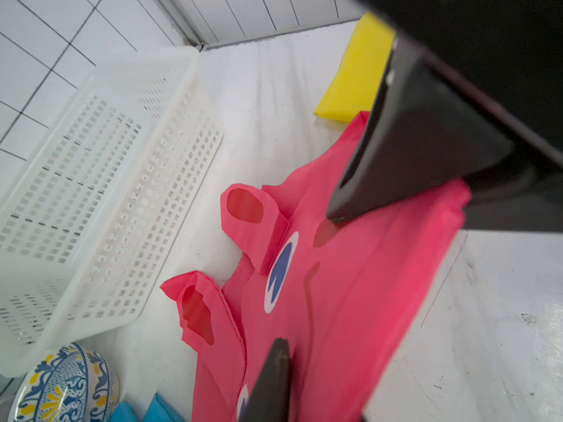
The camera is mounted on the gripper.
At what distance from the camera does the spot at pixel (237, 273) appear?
around 25.5 cm

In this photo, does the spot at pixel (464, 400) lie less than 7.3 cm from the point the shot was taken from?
no

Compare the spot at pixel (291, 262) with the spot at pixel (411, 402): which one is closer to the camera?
the spot at pixel (291, 262)

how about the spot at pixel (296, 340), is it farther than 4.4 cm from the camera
yes

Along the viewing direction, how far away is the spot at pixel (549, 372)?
around 14.4 cm

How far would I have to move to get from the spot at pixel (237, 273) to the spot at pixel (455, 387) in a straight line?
around 20.1 cm

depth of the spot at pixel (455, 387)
around 16.0 cm

